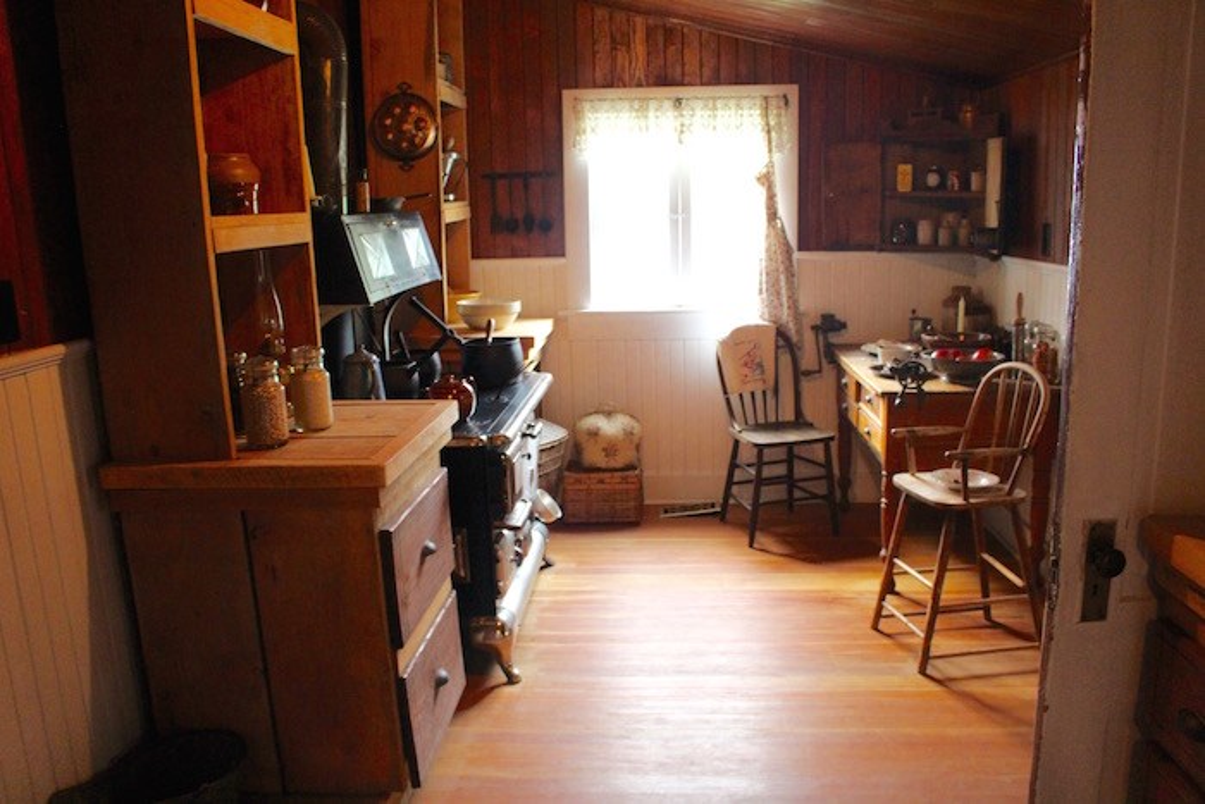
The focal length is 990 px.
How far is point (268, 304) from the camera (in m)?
2.258
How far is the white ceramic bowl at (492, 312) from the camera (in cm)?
395.7
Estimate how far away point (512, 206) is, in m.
4.770
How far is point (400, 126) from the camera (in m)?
3.738
